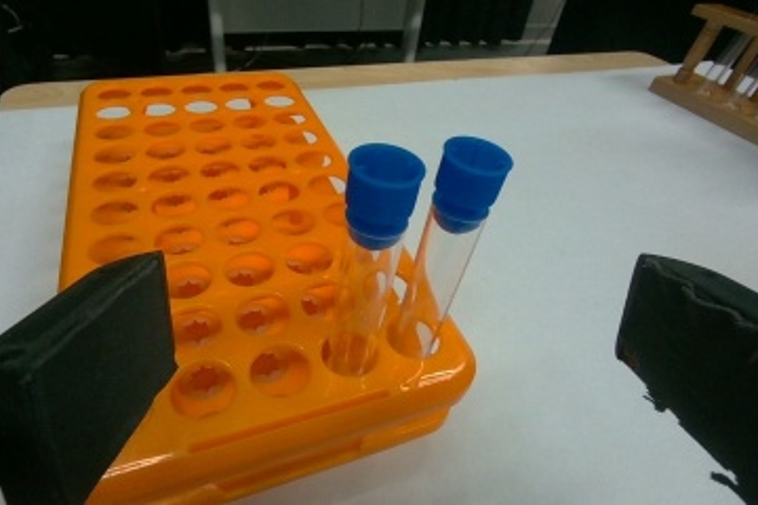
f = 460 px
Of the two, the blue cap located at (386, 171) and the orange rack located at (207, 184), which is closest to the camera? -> The blue cap is nearer.
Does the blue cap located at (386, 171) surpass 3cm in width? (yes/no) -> No.
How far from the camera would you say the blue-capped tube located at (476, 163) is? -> I'd estimate 10.8cm.
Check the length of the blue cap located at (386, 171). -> Maybe 2.3cm.
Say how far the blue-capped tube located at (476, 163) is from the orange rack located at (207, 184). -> It's about 13.6cm.
